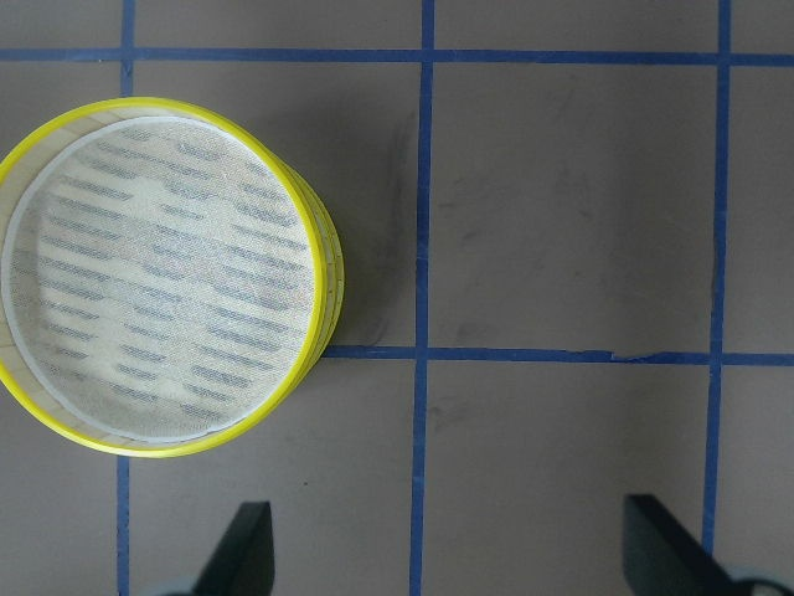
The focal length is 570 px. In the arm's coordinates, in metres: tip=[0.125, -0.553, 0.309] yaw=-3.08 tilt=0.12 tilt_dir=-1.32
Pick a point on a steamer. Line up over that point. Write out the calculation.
Steamer: pixel (154, 279)
Going straight down, the gripper lands at: (425, 378)
Offset right in the image ≈ -0.178 m
Offset up in the image ≈ 0.079 m
Image right, in the arm's axes = (cos(yaw), sin(yaw)) = (cos(-3.08), sin(-3.08)) = (-0.998, -0.062)
Image up, in the arm's axes = (-sin(yaw), cos(yaw)) = (0.062, -0.998)
Move = offset right × image right + offset up × image up = -0.178 × (-0.998, -0.062) + 0.079 × (0.062, -0.998) = (0.183, -0.068) m
Target = tip + move = (0.125, -0.553) + (0.183, -0.068) = (0.308, -0.621) m
Length of the move = √(0.183² + (-0.068)²) = 0.195 m
Lined up already (within 0.02 m)? 0.195 ≥ 0.02, so no
